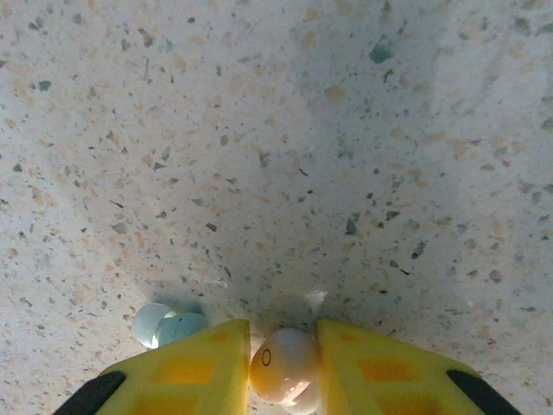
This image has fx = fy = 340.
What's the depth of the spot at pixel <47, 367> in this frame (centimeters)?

Its depth is about 12.5 cm.

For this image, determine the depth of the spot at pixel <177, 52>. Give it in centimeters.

The camera is 7.1 cm from the spot at pixel <177, 52>.

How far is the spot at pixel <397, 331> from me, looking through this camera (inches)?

About 3.4 in.

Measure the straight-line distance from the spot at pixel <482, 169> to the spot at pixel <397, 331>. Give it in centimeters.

I get 4.5 cm.

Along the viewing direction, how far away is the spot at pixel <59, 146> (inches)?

Roughly 3.4 in.

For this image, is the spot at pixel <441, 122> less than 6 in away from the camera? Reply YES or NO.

YES.

